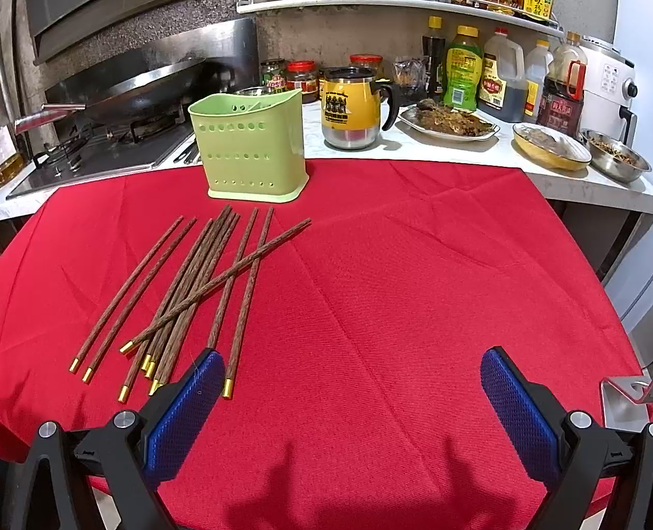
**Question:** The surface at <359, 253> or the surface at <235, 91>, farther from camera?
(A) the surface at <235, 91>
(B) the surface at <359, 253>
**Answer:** (A) the surface at <235, 91>

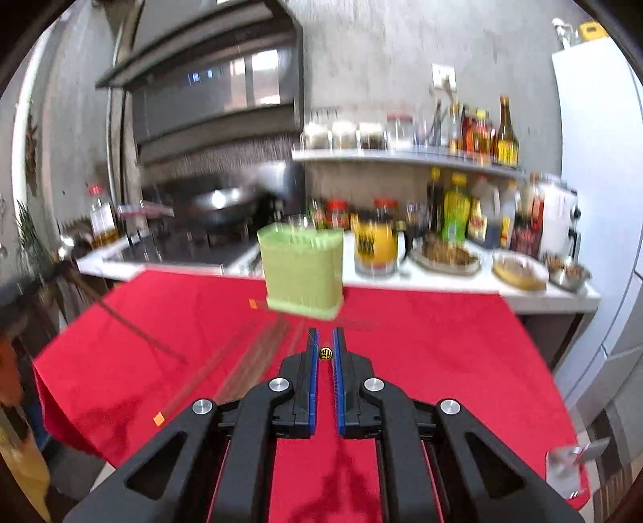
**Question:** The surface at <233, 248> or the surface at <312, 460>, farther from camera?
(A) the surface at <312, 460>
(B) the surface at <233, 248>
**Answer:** (B) the surface at <233, 248>

